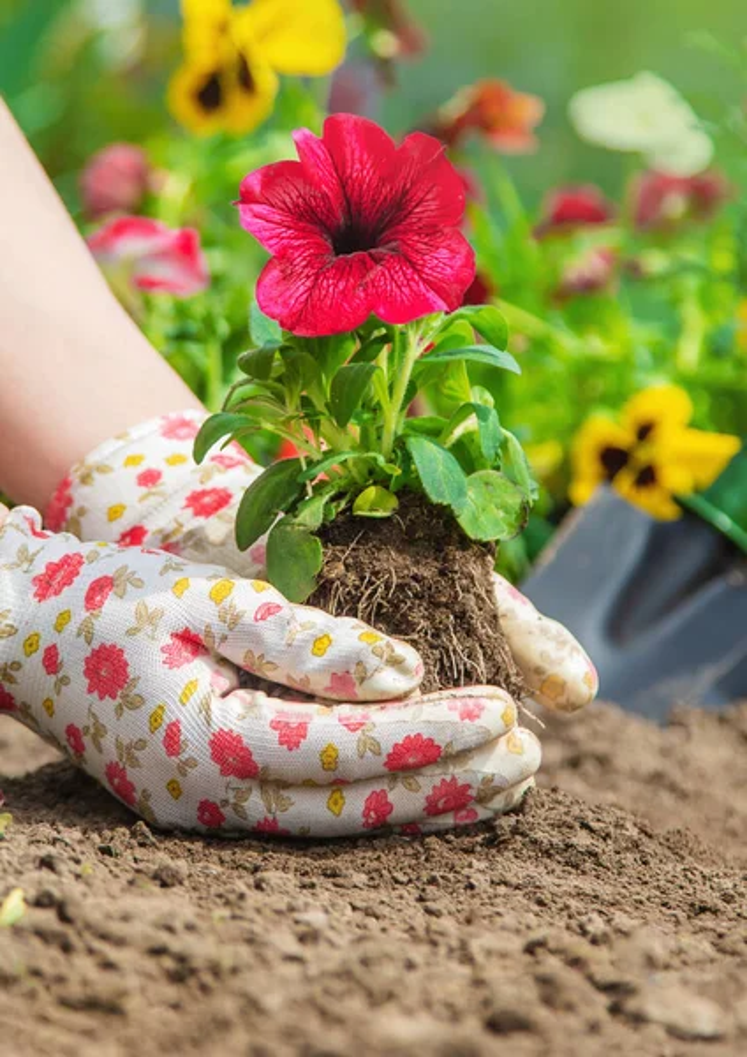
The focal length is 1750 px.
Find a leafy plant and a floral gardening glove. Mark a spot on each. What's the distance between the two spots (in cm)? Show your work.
Leafy plant: at (372, 432), depth: about 51.3 cm
Floral gardening glove: at (205, 532), depth: about 55.0 cm
Difference across the image: about 6.0 cm
Depth difference = 55.0 - 51.3 = 3.7 cm
Straight-line distance = sqrt(difference across the image^2 + depth difference^2) = sqrt(6.0^2 + 3.7^2) = 7.0 cm
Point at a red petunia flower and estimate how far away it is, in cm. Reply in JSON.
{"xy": [358, 229], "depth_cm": 50.2}
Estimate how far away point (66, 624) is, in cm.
51.6
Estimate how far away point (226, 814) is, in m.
0.50
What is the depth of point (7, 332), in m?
0.60
